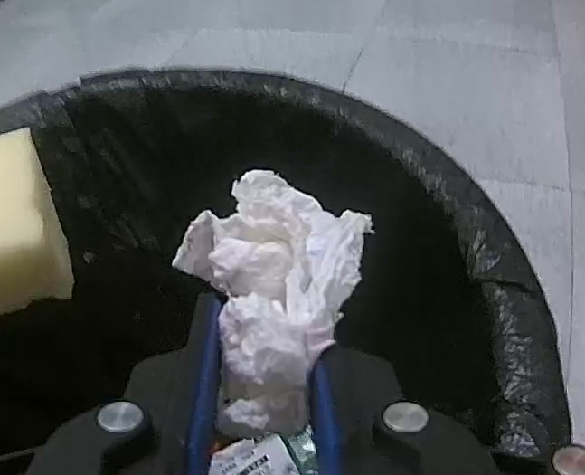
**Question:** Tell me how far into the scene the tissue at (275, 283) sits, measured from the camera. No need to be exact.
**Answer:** roughly 118mm

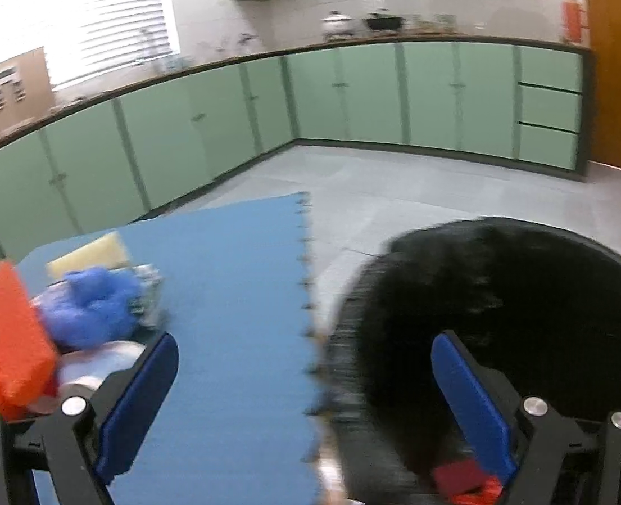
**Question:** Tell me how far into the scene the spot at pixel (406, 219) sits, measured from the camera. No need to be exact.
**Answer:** roughly 1439mm

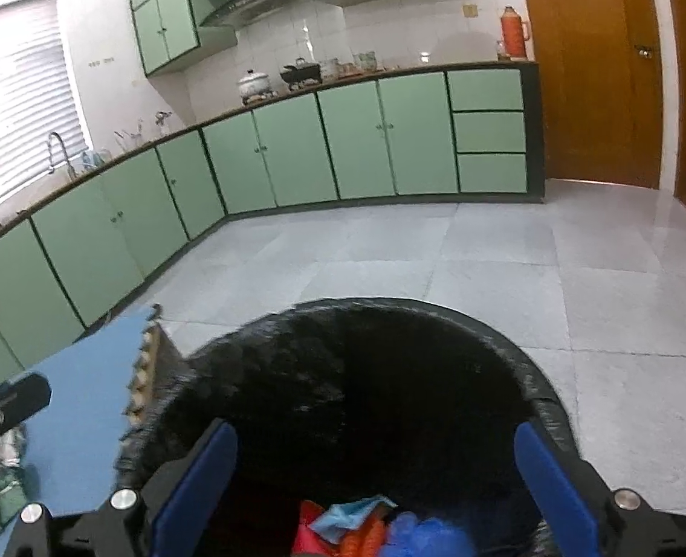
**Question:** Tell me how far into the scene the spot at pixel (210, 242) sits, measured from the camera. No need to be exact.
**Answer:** roughly 2338mm

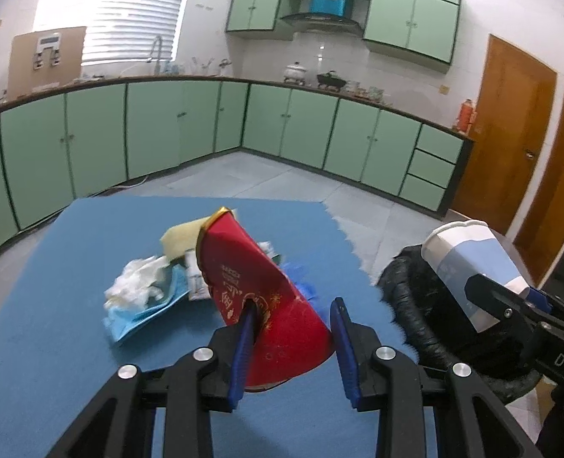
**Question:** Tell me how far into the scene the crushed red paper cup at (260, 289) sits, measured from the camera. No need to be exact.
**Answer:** roughly 108mm

